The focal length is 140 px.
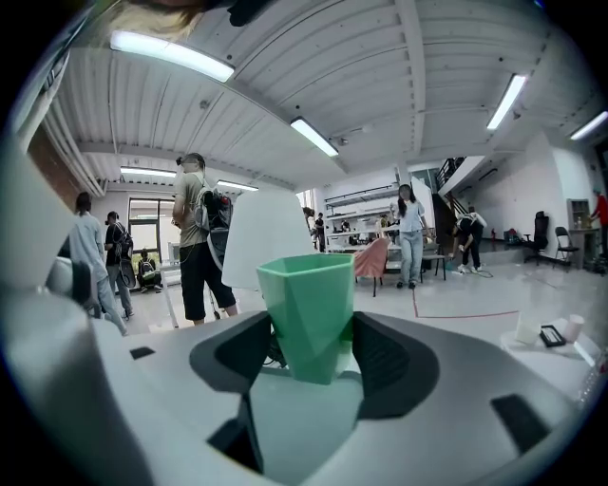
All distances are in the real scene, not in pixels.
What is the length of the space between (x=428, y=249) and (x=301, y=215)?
3224 millimetres

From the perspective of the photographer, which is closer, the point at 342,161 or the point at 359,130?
the point at 359,130

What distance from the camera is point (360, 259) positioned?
80.79 inches

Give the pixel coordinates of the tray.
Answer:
(304, 419)

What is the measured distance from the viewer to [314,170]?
152.58 inches

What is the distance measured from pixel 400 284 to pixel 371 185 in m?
5.62

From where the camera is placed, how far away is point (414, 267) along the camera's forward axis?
6.724 feet

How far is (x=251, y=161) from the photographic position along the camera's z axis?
10.000 ft

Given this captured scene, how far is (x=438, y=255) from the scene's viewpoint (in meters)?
2.06

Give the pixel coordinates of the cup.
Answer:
(309,305)

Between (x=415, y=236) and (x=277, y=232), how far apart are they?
2450 millimetres

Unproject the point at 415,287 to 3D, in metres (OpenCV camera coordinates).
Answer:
(1.774, 0.753, 2.000)

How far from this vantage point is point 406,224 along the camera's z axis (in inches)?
78.97

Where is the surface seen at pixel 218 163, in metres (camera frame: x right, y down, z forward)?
(-2.121, -1.830, 2.764)

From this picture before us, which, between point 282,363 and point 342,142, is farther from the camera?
point 342,142

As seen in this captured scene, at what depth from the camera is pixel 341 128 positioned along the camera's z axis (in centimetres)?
222.0

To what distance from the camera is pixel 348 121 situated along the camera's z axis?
6.678 ft

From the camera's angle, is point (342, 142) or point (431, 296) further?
point (342, 142)

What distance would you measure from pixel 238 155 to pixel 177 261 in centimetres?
251.8
